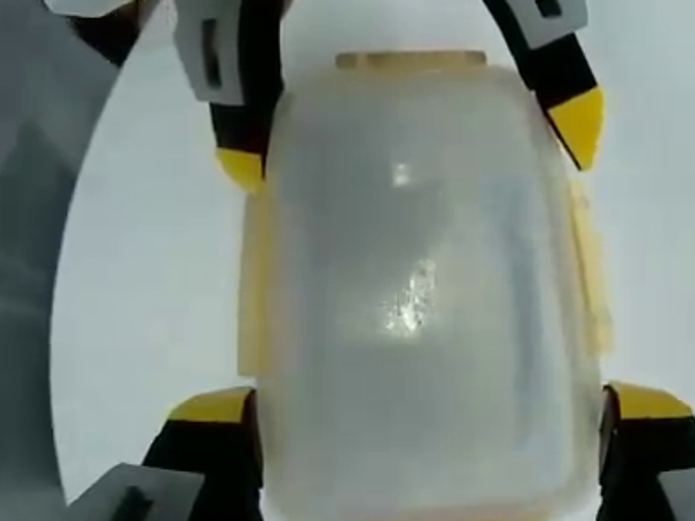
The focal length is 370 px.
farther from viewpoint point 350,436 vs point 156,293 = point 156,293
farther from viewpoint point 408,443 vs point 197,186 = point 197,186
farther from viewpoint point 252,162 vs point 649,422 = point 252,162
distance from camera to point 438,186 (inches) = 5.4
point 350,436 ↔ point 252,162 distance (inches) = 4.4
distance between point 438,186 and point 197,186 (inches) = 5.9
